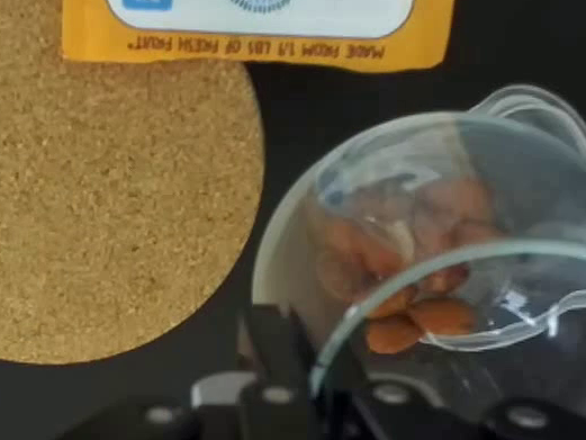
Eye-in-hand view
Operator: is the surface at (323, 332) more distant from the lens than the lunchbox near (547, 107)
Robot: no
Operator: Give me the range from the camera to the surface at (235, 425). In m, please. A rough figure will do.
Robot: 0.12 meters
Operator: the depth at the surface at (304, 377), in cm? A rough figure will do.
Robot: 14 centimeters
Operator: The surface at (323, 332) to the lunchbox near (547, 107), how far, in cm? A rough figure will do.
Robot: 23 centimeters
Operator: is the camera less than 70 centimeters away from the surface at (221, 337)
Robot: yes
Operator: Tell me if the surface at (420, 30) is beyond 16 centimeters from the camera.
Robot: yes
